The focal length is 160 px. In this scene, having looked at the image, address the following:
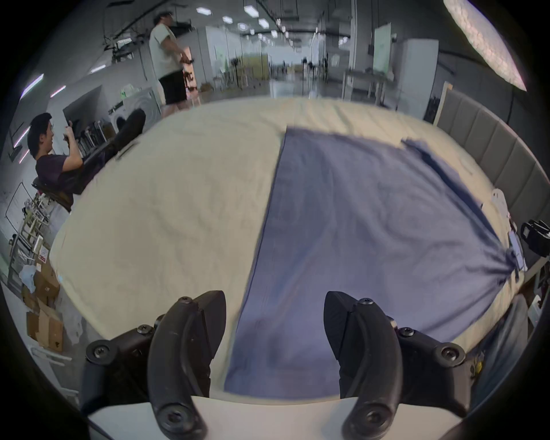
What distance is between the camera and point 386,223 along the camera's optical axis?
0.220m

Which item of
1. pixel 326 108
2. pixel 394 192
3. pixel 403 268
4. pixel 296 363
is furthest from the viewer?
pixel 326 108

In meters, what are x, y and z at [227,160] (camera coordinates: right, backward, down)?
(-0.107, -0.336, -0.133)

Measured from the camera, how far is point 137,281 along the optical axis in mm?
177

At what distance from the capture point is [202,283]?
0.591ft

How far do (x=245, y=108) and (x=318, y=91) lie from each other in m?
4.075

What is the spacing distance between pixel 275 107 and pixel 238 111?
160 millimetres

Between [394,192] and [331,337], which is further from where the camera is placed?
[394,192]

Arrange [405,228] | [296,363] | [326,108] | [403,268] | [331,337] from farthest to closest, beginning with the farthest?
[326,108] > [405,228] > [403,268] > [296,363] > [331,337]

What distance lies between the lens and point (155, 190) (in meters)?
0.300

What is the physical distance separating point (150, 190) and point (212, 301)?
350mm

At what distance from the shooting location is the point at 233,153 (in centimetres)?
35.4

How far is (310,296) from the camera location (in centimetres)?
16.7

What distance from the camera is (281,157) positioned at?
12.96 inches

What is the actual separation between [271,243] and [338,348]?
15.2 centimetres

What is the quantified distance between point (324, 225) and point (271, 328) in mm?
149

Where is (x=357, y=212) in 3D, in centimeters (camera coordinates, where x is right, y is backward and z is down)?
(12.9, -23.4, -1.3)

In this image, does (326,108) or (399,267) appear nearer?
(399,267)

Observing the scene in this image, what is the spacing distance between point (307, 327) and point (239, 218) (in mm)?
171

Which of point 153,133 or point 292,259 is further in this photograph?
point 153,133

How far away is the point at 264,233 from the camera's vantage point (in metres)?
0.220

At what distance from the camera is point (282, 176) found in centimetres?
29.0

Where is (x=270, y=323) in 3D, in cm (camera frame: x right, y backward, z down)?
(-0.5, -15.0, 10.9)
